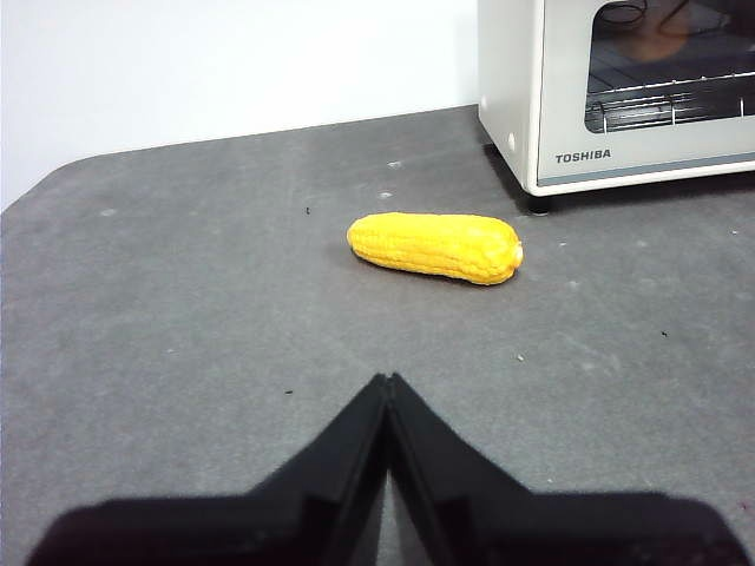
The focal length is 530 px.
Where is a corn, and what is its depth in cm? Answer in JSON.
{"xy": [434, 248], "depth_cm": 36.7}
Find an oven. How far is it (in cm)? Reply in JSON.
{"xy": [636, 90], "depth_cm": 37.8}
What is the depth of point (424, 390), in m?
0.30
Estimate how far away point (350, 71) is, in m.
0.70
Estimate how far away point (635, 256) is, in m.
0.38
